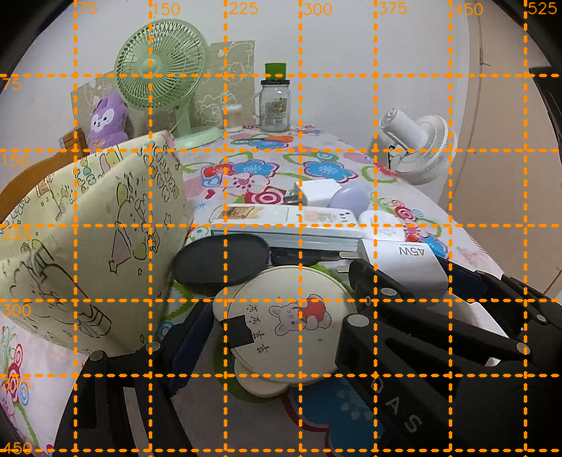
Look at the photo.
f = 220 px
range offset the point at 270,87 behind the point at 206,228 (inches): 8.4
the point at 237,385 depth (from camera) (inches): 3.9
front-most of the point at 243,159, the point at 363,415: point at 363,415
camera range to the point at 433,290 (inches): 4.3
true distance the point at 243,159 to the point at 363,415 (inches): 14.3
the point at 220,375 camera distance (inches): 4.0
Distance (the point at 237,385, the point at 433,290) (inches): 5.1
